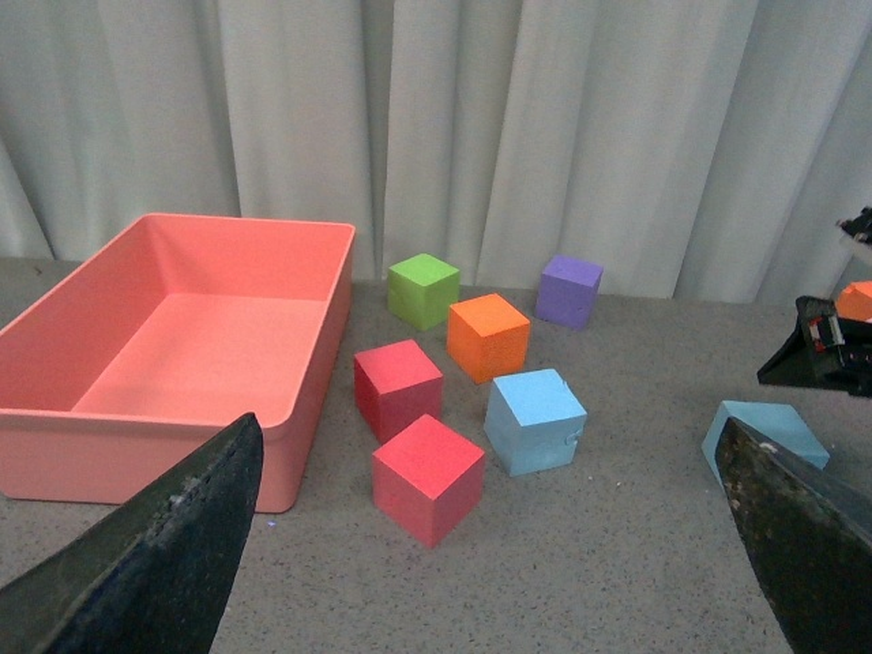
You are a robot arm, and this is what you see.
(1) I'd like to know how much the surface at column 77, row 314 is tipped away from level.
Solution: 88 degrees
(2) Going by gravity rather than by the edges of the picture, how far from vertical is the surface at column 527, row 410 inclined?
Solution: 87 degrees
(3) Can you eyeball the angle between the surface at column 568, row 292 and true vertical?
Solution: 3 degrees
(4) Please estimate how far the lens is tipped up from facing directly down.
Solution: 58 degrees
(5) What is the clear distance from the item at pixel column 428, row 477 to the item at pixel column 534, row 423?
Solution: 4 cm
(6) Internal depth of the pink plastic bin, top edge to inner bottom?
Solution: 10 cm
